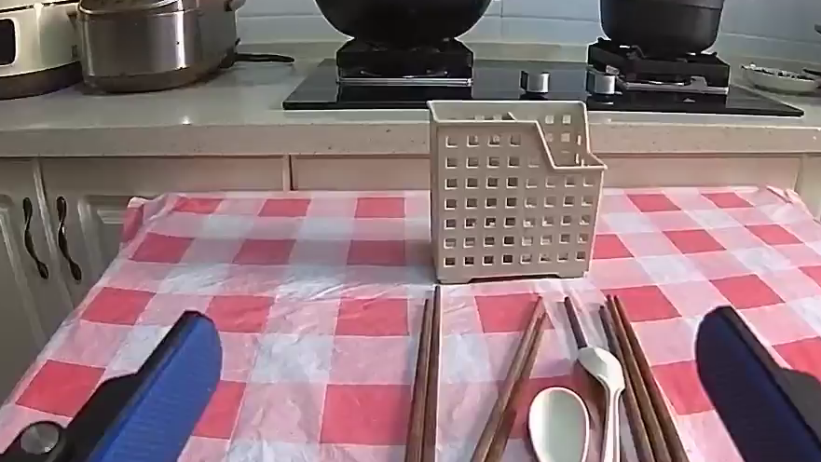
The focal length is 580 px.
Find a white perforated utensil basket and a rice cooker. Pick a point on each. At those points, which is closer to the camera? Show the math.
White perforated utensil basket: at (516, 174), depth ≈ 47.2 cm
Rice cooker: at (20, 31), depth ≈ 77.4 cm
Compare the depths: 47.2 < 77.4
Closer: white perforated utensil basket
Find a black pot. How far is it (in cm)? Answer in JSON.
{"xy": [656, 10], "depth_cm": 89.5}
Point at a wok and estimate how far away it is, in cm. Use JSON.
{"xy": [403, 19], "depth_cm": 85.0}
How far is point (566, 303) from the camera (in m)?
0.463
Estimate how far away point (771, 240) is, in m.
0.582
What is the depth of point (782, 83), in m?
1.023
